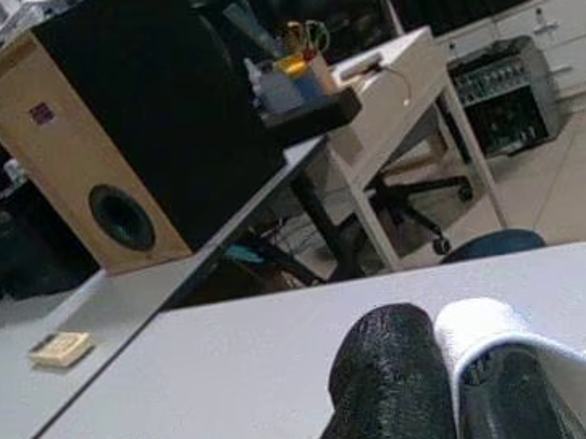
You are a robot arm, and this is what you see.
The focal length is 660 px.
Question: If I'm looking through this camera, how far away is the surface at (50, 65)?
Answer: 88.3 centimeters, roughly.

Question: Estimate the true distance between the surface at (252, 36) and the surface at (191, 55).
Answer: Somewhere around 24.6 centimeters.

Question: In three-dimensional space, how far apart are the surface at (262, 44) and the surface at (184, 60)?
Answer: It's about 27.4 centimeters.

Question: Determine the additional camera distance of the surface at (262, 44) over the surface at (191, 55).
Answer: The surface at (262, 44) sits 22.8 centimeters further back.

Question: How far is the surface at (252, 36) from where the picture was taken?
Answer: It's roughly 123.4 centimeters from the lens.

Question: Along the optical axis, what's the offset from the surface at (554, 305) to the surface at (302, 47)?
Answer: By about 84.3 centimeters.

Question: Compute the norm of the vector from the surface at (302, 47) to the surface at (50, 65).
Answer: About 52.2 centimeters, straight-line.

